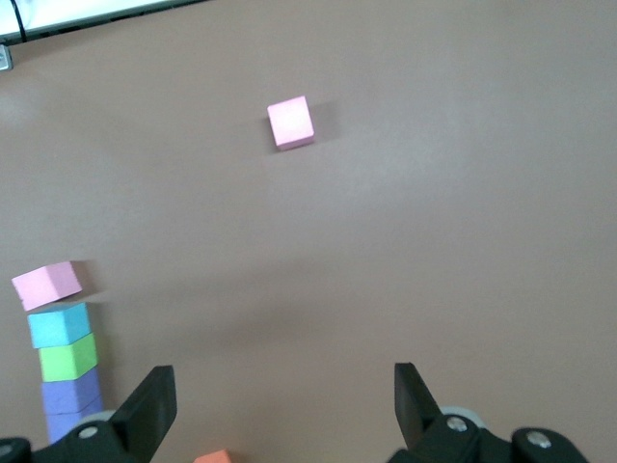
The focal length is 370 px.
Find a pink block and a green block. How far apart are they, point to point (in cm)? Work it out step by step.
Pink block: at (290, 116), depth ≈ 57.8 cm
Green block: at (63, 362), depth ≈ 63.2 cm
Offset across the image ≈ 56.2 cm
Depth offset = 63.2 - 57.8 = 5.4 cm
Distance = √(offset across the image² + depth offset²) = √(56.2² + 5.4²) = 56.5 cm
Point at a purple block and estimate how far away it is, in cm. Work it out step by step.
Pixel: (63, 395)
Opposite edges: (67, 380), (77, 412)
Span in pixels = √((77 - 67)² + (412 - 380)²) = 34 px
True span ≈ 5.8 cm
Depth = focal length × true span / span in pixels = 370 × 5.8 / 34 = 63.1 cm
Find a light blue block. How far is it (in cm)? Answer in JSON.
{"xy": [59, 325], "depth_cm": 62.6}
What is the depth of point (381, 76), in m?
0.619
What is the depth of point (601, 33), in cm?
59.4
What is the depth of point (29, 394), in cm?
70.5
